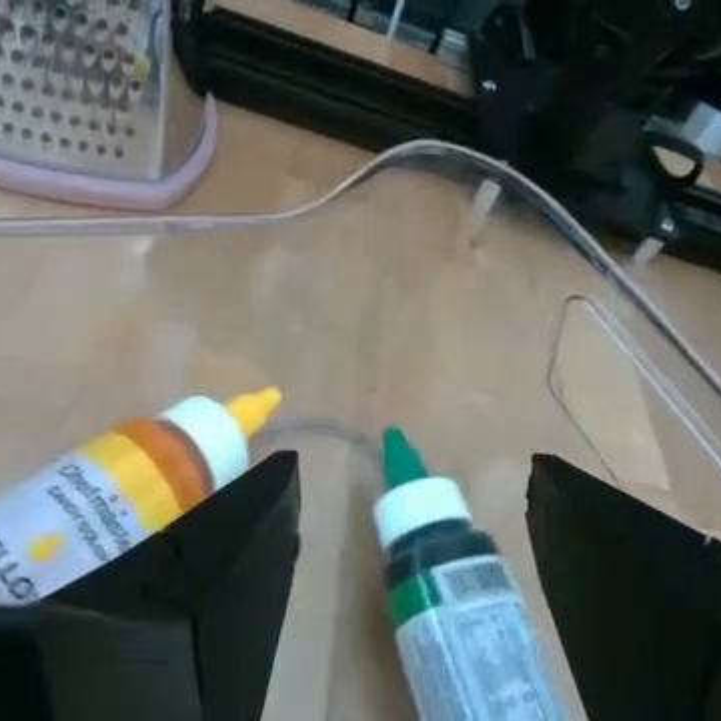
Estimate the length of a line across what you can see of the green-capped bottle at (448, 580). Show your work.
Physical size ≈ 3.2 cm
Opposite edges: (388, 598), (505, 564)
Apparent size = √((505 − 388)² + (598 − 564)²) = 122 px
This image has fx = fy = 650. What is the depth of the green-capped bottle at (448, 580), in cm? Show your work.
Distance = focal length × physical size ÷ apparent size = 650 × 3.2 ÷ 122 = 17.0 cm
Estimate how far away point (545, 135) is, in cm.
38.2
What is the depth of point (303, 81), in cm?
36.8
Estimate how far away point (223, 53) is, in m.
0.36
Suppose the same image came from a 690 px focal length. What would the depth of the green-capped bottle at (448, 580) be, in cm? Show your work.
Distance = focal length × physical size ÷ apparent size = 690 × 3.2 ÷ 122 = 18.1 cm
